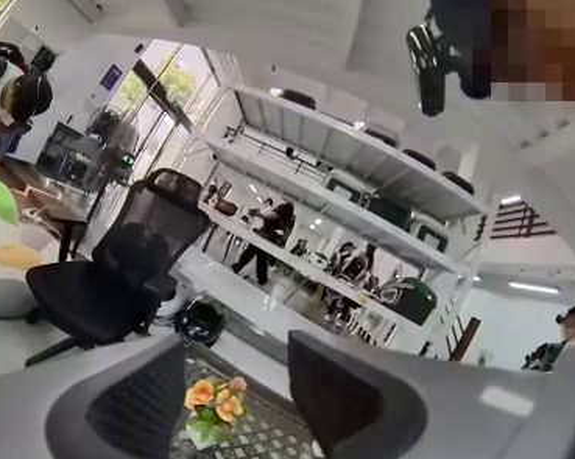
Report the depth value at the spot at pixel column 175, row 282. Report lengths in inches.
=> I'd estimate 37.0 in.
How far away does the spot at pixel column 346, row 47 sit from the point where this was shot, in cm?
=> Maybe 161.6 cm.
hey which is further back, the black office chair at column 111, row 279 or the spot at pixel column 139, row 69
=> Farther: the spot at pixel column 139, row 69
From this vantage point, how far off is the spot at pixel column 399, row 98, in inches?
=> Roughly 76.1 in from the viewpoint.
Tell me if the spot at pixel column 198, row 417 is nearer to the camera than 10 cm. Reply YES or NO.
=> NO.
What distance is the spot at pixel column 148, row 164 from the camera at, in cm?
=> It's about 539.6 cm away.
